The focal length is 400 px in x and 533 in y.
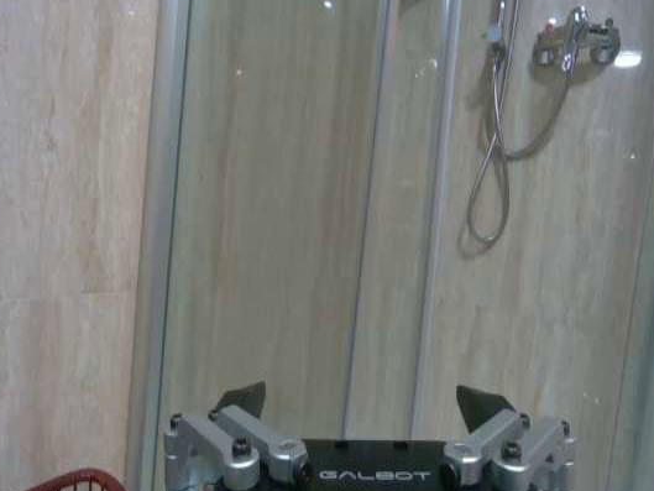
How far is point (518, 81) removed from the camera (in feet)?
3.766

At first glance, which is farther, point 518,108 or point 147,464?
point 518,108

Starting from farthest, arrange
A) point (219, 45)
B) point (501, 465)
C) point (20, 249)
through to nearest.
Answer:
1. point (219, 45)
2. point (20, 249)
3. point (501, 465)

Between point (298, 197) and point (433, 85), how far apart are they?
0.814 m

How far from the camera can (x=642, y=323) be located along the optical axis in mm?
943

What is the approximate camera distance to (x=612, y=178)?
1026 mm

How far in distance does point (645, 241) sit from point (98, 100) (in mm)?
1177

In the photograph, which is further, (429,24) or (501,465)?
(429,24)

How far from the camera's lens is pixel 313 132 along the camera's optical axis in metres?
0.622

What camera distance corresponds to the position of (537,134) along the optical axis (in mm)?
1115

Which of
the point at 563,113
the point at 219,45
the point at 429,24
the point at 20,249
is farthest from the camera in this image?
the point at 429,24

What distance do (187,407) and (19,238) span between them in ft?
1.004

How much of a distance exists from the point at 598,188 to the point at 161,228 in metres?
1.061

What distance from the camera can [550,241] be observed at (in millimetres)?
1079

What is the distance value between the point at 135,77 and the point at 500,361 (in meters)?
1.016

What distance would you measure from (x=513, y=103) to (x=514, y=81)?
4.9cm

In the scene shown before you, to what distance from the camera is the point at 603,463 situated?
0.968 meters

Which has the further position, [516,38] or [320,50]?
[516,38]

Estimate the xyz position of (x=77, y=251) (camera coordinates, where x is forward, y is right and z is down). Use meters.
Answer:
(0.590, -0.358, 0.007)

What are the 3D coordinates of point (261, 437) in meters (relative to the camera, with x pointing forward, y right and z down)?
(0.132, -0.021, 0.047)

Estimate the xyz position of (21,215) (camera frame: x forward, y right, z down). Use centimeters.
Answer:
(53.4, -39.3, -2.8)

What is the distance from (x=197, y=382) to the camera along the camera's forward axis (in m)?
0.678

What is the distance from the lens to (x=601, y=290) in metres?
1.015
